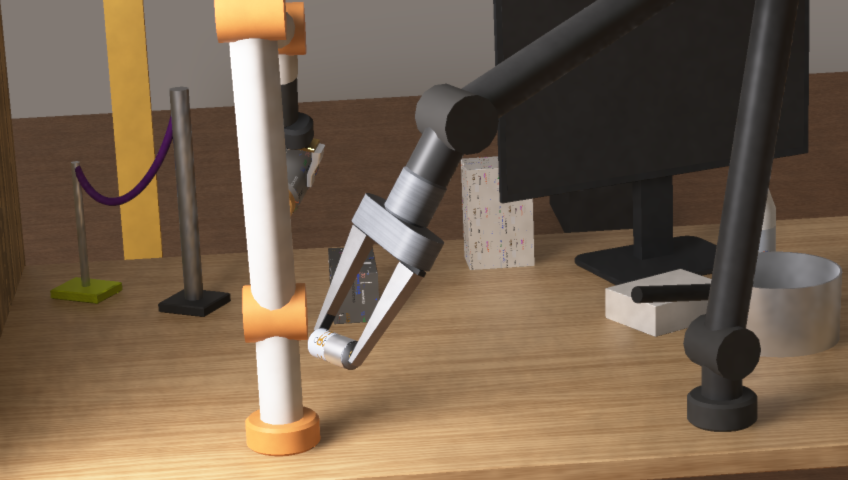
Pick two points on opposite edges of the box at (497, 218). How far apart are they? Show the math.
Physical span ≈ 16.6 cm
Edge pixels: (495, 157), (499, 267)
Span in the image = √((499 - 495)² + (267 - 157)²) = 110 px
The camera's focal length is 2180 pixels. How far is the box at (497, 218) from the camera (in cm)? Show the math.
Distance = focal length × physical span / span in the image = 2180 × 16.6 / 110 = 329.0 cm
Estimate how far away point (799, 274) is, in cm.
300.3
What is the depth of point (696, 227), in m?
3.477
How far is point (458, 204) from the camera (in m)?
6.118
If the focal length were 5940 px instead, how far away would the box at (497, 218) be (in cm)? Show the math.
Distance = focal length × physical span / span in the image = 5940 × 16.6 / 110 = 896.4 cm
